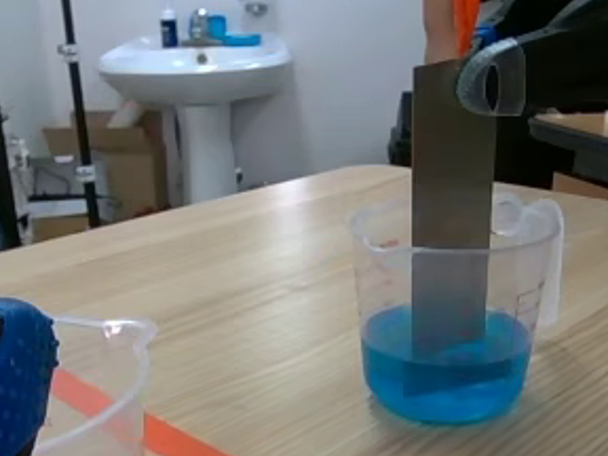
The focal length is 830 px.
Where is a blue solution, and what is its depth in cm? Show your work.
Position in the image: (467, 383)
Edges: (363, 362), (527, 370)
Span in the image = √((527 − 363)² + (370 − 362)²) = 164 px
Physical span ≈ 7.4 cm
Depth = focal length × physical span / span in the image = 830 × 7.4 / 164 = 37.5 cm
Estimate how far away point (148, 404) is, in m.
0.401
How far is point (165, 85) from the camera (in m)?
2.318
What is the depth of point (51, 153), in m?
2.349
